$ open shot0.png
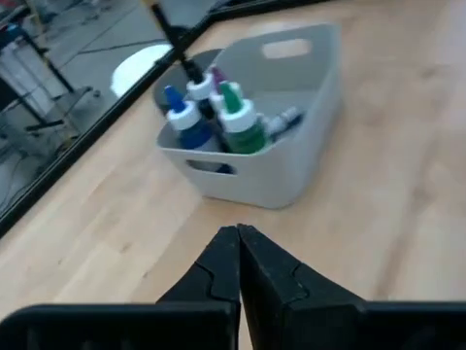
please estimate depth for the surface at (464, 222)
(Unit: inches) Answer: ~9.2 in
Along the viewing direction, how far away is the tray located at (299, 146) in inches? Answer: ~10.4 in
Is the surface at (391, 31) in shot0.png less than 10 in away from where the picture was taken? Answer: No
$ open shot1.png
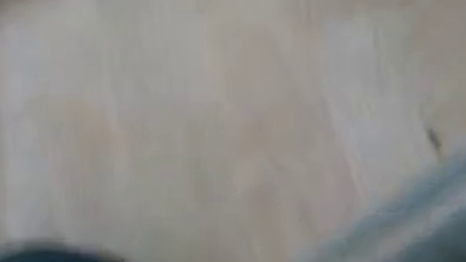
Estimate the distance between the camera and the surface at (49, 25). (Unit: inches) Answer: ~12.6 in
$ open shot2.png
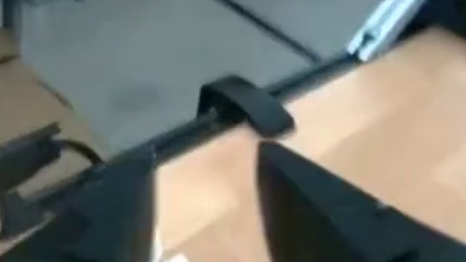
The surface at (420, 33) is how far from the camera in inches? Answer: ~17.6 in
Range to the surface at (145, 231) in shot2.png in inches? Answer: ~3.3 in
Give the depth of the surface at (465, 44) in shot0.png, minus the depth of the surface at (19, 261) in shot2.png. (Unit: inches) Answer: 11.8 in
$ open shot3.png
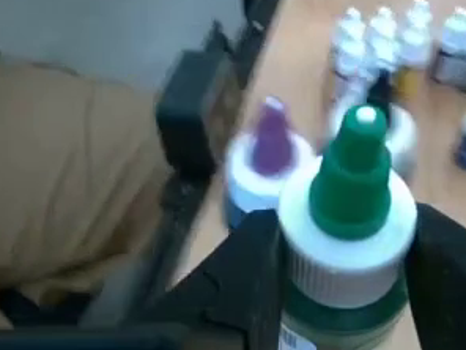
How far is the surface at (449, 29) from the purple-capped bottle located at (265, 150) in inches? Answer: ~7.5 in
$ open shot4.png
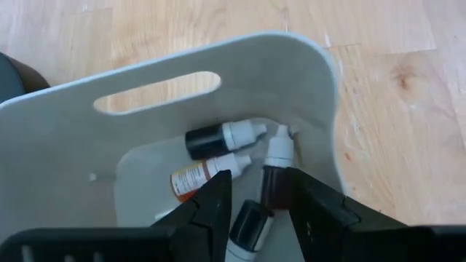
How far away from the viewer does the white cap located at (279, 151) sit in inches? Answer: ~5.1 in
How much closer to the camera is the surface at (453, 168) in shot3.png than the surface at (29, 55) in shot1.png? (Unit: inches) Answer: 2.1 in
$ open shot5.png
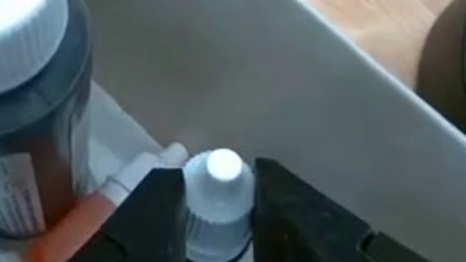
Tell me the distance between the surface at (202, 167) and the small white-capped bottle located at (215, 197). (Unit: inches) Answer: ~0.2 in
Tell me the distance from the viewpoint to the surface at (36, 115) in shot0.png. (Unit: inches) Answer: ~113.3 in
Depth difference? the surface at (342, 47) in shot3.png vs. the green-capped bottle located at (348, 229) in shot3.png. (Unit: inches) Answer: ~7.2 in
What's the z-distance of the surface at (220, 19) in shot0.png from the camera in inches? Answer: ~28.0 in
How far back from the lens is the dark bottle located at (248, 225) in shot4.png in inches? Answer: ~4.9 in
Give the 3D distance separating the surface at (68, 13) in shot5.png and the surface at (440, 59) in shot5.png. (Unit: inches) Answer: ~5.6 in
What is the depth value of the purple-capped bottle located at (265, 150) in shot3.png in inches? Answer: ~5.8 in
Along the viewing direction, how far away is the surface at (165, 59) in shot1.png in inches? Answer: ~10.7 in
